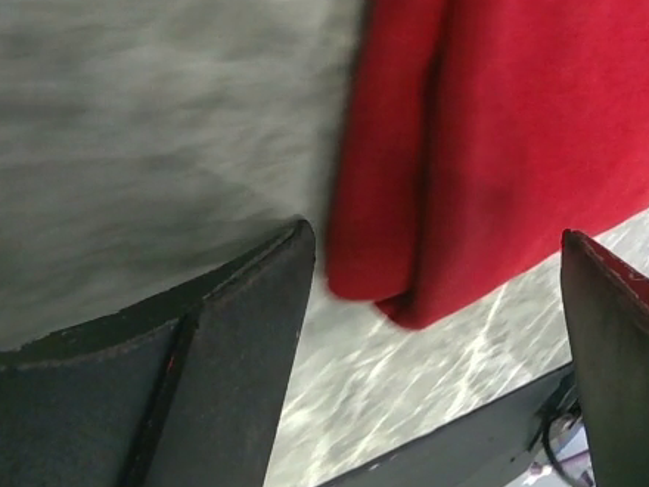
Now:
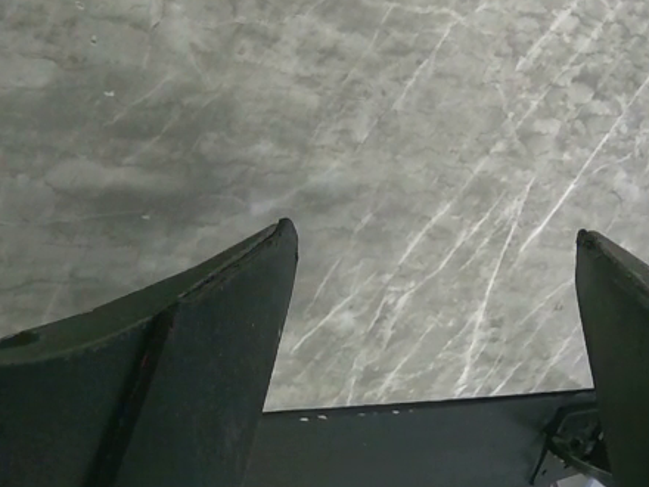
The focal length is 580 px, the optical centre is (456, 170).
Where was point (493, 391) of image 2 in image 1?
[492, 396]
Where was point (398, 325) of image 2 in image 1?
[374, 392]
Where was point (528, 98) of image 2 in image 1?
hidden
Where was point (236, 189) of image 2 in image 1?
hidden
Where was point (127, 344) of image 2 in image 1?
on the gripper
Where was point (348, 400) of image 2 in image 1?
[311, 484]
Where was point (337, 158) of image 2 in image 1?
hidden
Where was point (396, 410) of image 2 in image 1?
[374, 464]
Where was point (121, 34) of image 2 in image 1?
out of view
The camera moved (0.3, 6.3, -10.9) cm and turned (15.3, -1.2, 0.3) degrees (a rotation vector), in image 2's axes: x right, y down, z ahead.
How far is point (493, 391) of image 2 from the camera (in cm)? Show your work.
Same point in image 1: (492, 396)
Lens distortion: small
Without the rotation = (492, 396) rotated by (-15.3, 1.2, -0.3) degrees = (513, 601)
Disparity in y = 601 - 391 = 210 px
Pixels from centre = 601 - 170 = 431 px
Depth = (focal length * move down - pixels from centre * move ahead) / disparity = (580 * 6.3 - 431 * (-10.9)) / 210 = (3654 - (-4697.9)) / 210 = 8351.9 / 210 = 39.8 cm
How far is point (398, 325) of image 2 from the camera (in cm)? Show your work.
Same point in image 1: (374, 392)
Lens distortion: small
Without the rotation = (374, 392) rotated by (-15.3, 1.2, -0.3) degrees = (376, 595)
Disparity in y = 595 - 325 = 270 px
Pixels from centre = 595 - 170 = 425 px
Depth = (focal length * move down - pixels from centre * move ahead) / disparity = (580 * 6.3 - 425 * (-10.9)) / 270 = (3654 - (-4632.5)) / 270 = 8286.5 / 270 = 30.7 cm
